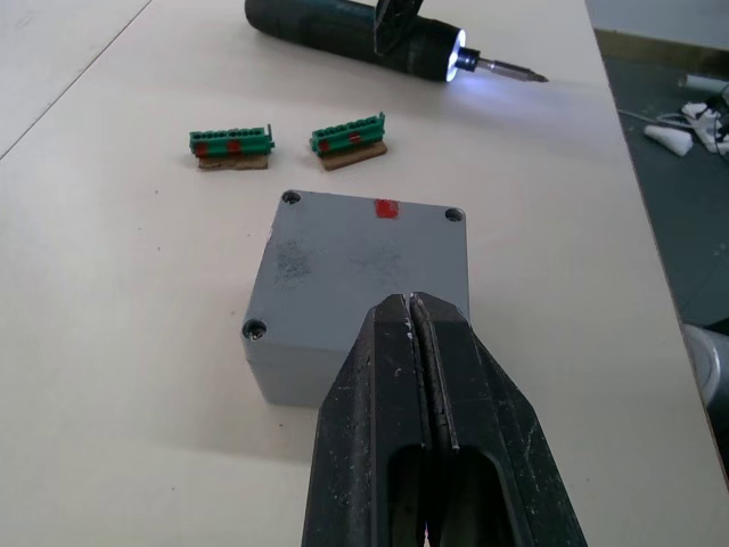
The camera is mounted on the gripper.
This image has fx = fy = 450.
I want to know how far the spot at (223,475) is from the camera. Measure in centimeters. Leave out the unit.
15.7
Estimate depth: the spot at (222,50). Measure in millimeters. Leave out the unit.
320
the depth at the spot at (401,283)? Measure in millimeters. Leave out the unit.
151
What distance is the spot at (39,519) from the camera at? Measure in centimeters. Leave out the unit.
14.6
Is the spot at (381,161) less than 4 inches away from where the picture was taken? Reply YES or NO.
NO
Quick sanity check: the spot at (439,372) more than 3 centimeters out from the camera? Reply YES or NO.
YES
